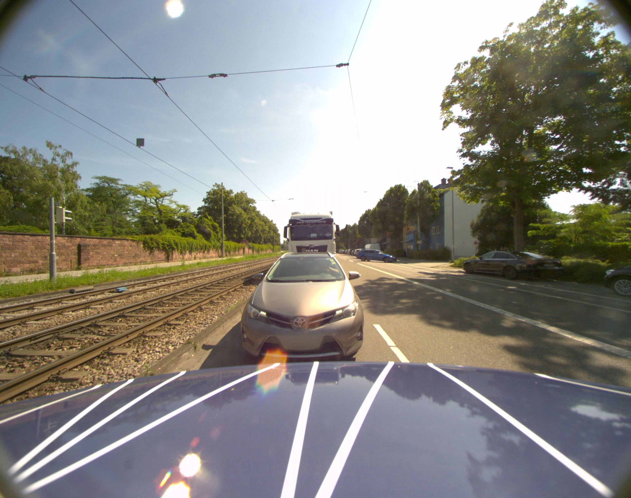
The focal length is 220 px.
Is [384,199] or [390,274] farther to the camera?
[384,199]

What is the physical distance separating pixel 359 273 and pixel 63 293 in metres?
13.1

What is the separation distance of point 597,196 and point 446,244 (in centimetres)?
1415

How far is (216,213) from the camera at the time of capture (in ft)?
180

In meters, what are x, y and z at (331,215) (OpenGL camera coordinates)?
(0.98, 2.33, -14.18)

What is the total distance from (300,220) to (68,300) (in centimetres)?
882

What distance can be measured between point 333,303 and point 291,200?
1634 centimetres

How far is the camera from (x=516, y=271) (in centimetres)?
1089

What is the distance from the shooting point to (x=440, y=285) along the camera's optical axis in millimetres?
9368

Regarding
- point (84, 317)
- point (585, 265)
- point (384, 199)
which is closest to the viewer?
point (84, 317)

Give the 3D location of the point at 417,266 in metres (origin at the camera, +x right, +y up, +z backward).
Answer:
(9.80, -1.43, -21.47)

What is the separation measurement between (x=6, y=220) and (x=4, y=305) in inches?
1375

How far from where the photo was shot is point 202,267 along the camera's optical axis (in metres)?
16.9

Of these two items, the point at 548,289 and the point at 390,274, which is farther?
the point at 390,274

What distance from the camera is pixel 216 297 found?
7152mm

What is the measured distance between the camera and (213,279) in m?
12.5

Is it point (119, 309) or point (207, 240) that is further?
point (207, 240)

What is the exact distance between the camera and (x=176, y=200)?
131 ft

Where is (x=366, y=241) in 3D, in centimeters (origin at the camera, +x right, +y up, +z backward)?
(1694, 352, -7497)

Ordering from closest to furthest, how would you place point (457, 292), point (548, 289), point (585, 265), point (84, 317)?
point (84, 317)
point (457, 292)
point (548, 289)
point (585, 265)

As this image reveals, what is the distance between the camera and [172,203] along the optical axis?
39.1 metres

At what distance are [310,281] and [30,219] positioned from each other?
3583 centimetres

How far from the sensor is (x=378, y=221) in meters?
43.0
